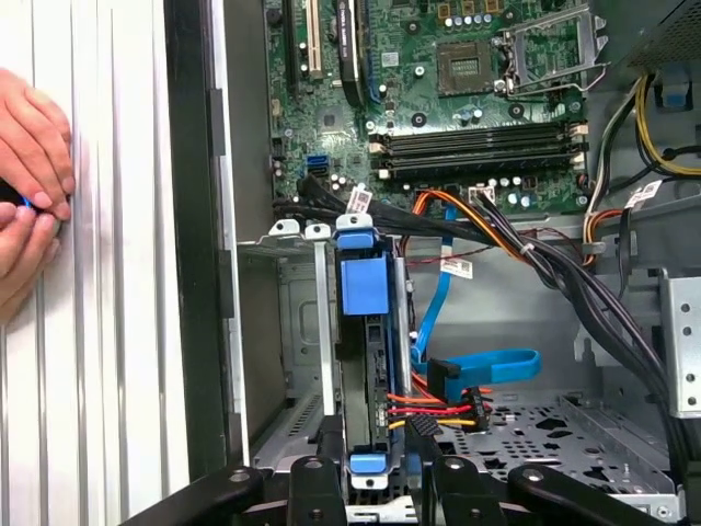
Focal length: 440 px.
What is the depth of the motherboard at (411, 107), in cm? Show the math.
True size: about 24.7 cm
Endpoints: (271, 107), (584, 107)
Apparent size = 584 - 271 = 313 px
Depth = focal length * true size / apparent size = 440 * 24.7 / 313 = 34.7 cm
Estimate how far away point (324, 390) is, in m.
0.21
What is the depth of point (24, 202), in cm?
37.2
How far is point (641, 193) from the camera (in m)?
0.26
